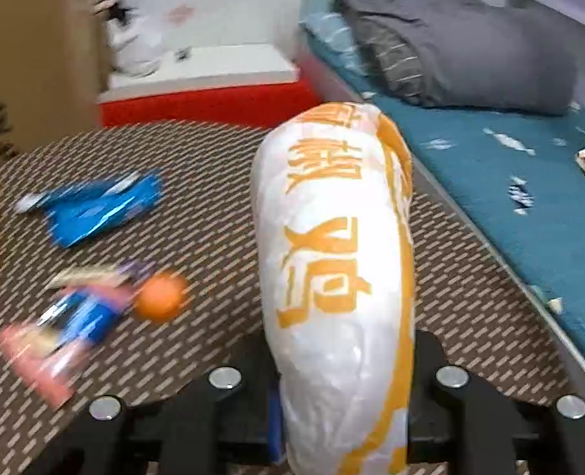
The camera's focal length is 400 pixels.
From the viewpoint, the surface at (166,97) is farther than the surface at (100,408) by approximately 108 cm.
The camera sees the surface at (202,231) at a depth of 29 cm.
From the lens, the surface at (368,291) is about 7 cm away.
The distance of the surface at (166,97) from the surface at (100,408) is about 123 cm.
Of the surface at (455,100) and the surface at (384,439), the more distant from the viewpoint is the surface at (455,100).
